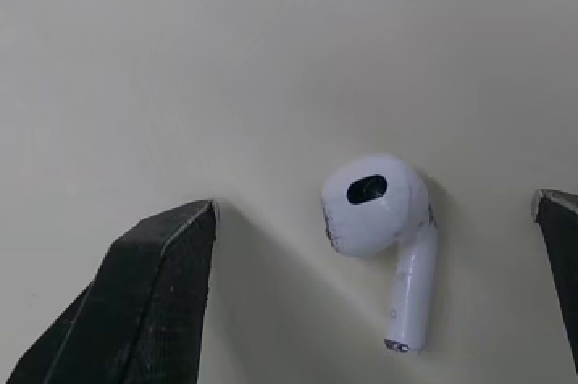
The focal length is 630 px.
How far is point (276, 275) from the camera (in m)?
0.103
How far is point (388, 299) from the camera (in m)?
0.101
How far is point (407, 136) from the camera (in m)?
0.104
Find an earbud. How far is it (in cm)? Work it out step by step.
Pixel: (376, 204)
Edge pixels: (364, 159), (410, 350)
Size in pixels = sqrt((410 - 364)**2 + (350 - 159)**2) = 196 px
Actual size ~ 3.1 cm
Depth = focal length * actual size / size in pixels = 630 * 3.1 / 196 = 10.0 cm
